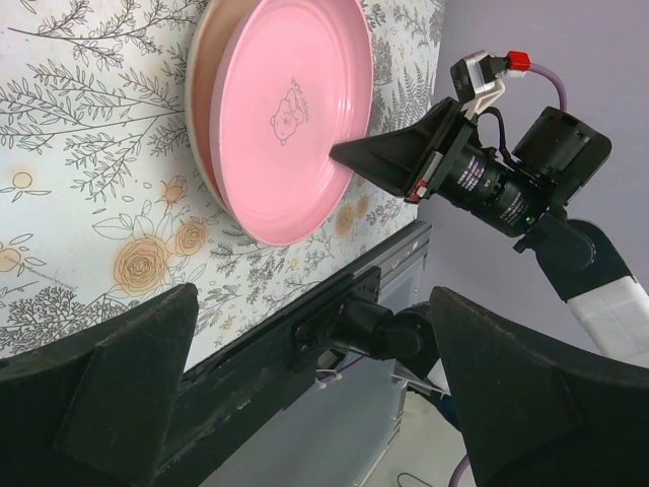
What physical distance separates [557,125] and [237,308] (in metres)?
0.32

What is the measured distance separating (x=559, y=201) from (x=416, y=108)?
26.4cm

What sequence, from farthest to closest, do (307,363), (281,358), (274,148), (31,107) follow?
(307,363) → (281,358) → (274,148) → (31,107)

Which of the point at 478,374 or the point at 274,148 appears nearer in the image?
the point at 478,374

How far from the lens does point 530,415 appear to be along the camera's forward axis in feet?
0.26

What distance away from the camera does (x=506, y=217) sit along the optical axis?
1.223 feet

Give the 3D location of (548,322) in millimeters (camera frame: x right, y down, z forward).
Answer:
(387, 125, 659)

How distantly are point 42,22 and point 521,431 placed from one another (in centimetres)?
24.9

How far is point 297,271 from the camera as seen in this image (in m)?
0.42

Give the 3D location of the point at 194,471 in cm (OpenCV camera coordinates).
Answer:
(-11.5, 21.1, 37.2)

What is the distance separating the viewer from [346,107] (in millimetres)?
373

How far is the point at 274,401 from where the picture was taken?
17.88 inches

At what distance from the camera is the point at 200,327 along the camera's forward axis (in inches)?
12.90

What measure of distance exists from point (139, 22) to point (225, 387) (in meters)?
0.30

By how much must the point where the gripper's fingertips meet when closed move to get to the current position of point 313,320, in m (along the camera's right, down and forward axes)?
(-0.002, 0.067, 0.314)

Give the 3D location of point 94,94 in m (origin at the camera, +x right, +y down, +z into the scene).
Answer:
(-0.121, -0.083, 0.214)

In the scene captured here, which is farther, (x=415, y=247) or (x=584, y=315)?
(x=415, y=247)

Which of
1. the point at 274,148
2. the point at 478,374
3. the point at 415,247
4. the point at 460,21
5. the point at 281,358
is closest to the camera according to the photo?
the point at 478,374

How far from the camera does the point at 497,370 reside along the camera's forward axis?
95 mm

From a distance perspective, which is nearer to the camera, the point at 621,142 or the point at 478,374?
the point at 478,374

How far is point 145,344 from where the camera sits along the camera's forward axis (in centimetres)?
10.5

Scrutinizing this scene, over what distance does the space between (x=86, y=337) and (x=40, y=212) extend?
0.501ft

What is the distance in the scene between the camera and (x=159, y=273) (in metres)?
0.28

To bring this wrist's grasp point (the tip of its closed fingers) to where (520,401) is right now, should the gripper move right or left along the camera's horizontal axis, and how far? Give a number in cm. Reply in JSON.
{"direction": "right", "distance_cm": 4.5}

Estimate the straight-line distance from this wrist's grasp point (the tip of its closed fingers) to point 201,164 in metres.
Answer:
0.15

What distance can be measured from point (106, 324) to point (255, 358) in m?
0.31

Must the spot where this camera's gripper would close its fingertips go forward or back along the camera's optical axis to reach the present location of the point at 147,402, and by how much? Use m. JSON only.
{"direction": "back", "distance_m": 0.042}
